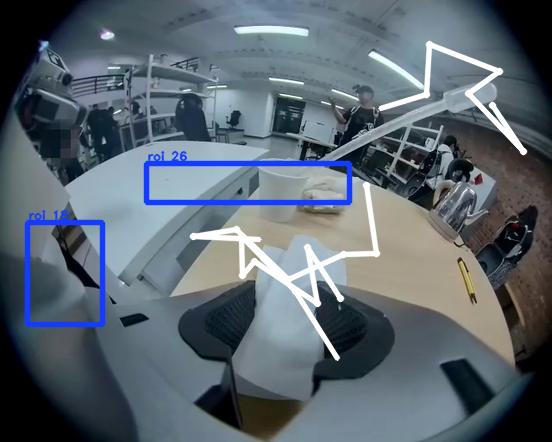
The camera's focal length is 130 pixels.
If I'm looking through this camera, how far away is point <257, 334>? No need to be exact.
Depth: 9 centimeters.
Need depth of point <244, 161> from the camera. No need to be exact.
It's 35 centimeters away.
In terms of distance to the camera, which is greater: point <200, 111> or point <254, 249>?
Point <200, 111>.
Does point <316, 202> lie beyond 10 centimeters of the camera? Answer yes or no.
Yes.
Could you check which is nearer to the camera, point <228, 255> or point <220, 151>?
Looks like point <228, 255>.
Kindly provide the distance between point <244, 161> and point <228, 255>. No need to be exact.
Best guess: 31 centimeters.
